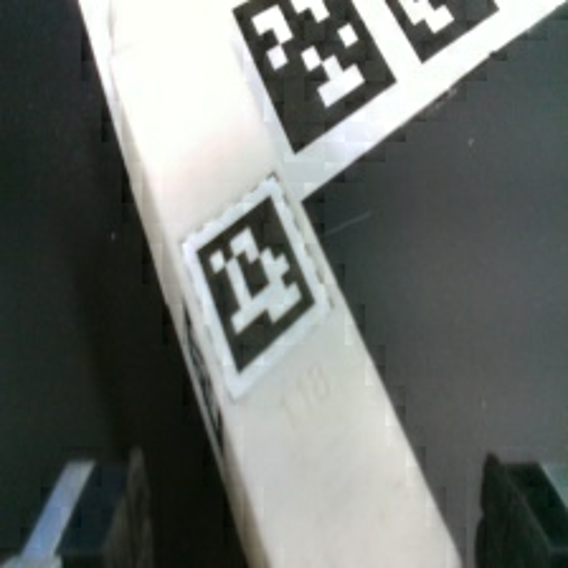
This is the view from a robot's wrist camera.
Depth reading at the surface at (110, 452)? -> 4.1 inches.
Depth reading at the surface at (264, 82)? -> 5.9 inches.
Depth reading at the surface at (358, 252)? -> 5.1 inches.
